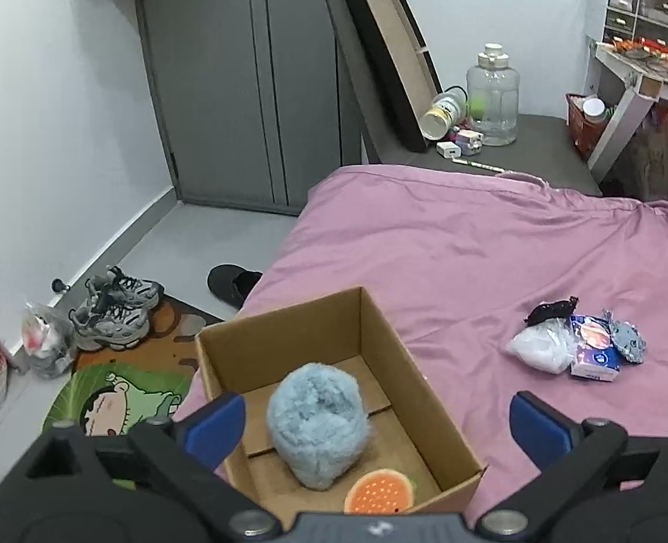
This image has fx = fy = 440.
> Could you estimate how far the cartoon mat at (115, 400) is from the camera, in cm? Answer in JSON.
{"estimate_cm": 97.7}
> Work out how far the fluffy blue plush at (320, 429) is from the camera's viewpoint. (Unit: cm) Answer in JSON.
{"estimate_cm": 32.1}
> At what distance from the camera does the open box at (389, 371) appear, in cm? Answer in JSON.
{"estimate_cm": 37.9}
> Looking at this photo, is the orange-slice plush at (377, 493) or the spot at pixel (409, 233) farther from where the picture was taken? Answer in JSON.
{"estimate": "spot at pixel (409, 233)"}
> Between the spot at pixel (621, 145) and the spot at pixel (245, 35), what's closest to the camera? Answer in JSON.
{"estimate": "spot at pixel (621, 145)"}
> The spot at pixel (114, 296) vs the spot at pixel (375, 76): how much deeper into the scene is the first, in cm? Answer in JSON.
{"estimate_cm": 31.6}
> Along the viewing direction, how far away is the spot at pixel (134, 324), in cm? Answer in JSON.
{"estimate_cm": 110.0}
